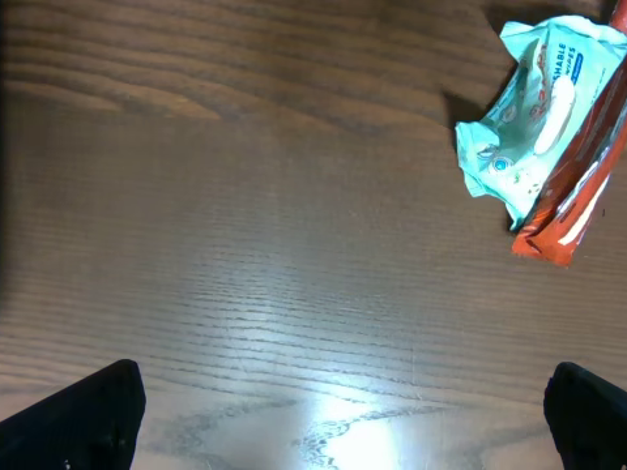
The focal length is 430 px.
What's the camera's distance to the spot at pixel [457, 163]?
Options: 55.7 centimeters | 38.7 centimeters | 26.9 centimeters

26.9 centimeters

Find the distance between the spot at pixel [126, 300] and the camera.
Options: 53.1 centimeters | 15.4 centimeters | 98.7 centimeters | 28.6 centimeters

28.6 centimeters

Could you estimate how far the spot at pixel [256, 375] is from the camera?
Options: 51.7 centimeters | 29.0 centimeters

29.0 centimeters

